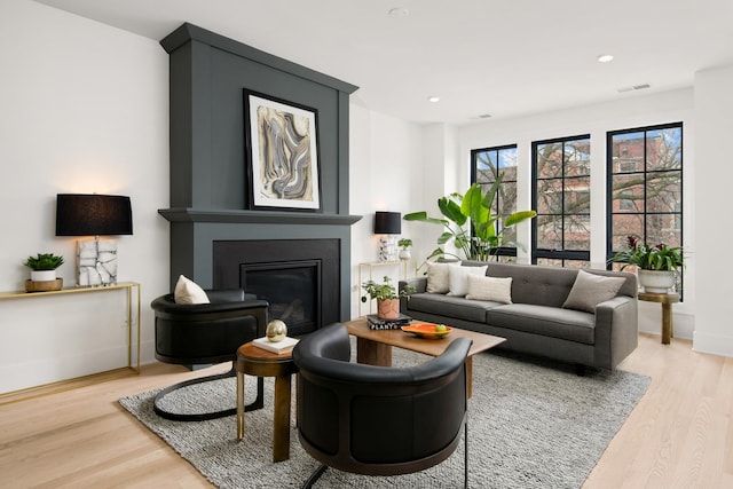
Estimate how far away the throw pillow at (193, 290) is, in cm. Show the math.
Endpoints: (173, 297), (208, 297)
True size ≈ 22.4 cm
Size in pixels = 208 − 173 = 35 px
Focal length ≈ 440 px
Distance from the camera = focal length × true size / size in pixels = 440 × 22.4 / 35 = 281.6 cm
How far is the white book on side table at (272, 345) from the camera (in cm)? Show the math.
Endpoints: (250, 342), (298, 342)
True size ≈ 25.3 cm
Size in pixels = 298 − 250 = 48 px
Distance from the camera = focal length × true size / size in pixels = 440 × 25.3 / 48 = 231.9 cm
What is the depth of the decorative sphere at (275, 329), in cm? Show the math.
Endpoints: (276, 319), (276, 342)
True size ≈ 12.5 cm
Size in pixels = 342 − 319 = 23 px
Distance from the camera = focal length × true size / size in pixels = 440 × 12.5 / 23 = 239.1 cm
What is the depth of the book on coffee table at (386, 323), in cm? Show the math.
Endpoints: (366, 320), (411, 320)
True size ≈ 32.6 cm
Size in pixels = 411 − 366 = 45 px
Distance from the camera = focal length × true size / size in pixels = 440 × 32.6 / 45 = 318.8 cm
